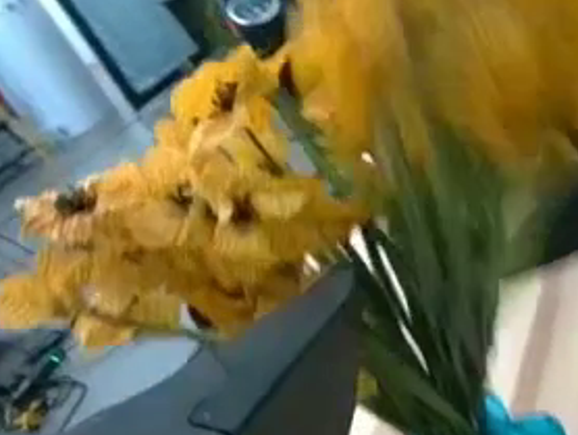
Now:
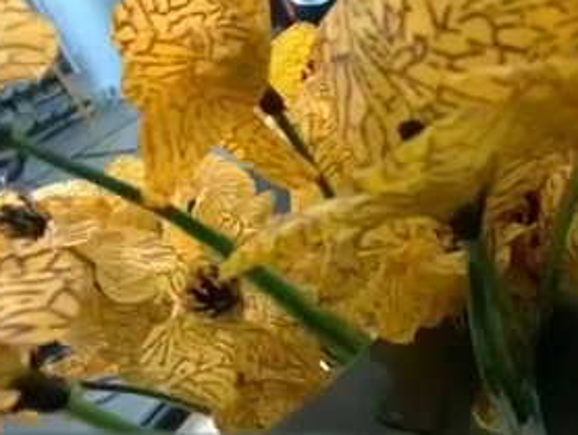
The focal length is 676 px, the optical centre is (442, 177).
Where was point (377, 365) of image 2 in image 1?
on the gripper
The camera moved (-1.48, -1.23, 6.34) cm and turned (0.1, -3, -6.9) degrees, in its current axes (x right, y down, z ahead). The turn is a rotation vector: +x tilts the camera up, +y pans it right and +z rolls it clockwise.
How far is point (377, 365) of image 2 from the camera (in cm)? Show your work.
Same point in image 1: it moves with the camera, so can't triangulate
Depth by eye ~ 7.2 cm
